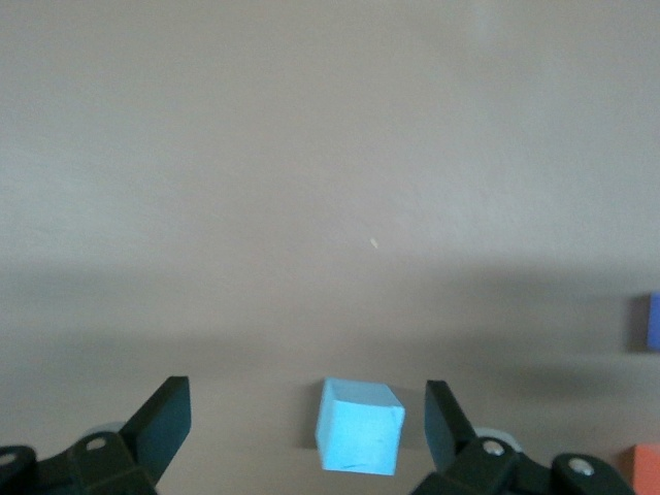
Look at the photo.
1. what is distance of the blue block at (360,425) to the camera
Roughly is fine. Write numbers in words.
three hundred twenty millimetres
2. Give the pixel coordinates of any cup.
no cup in this image
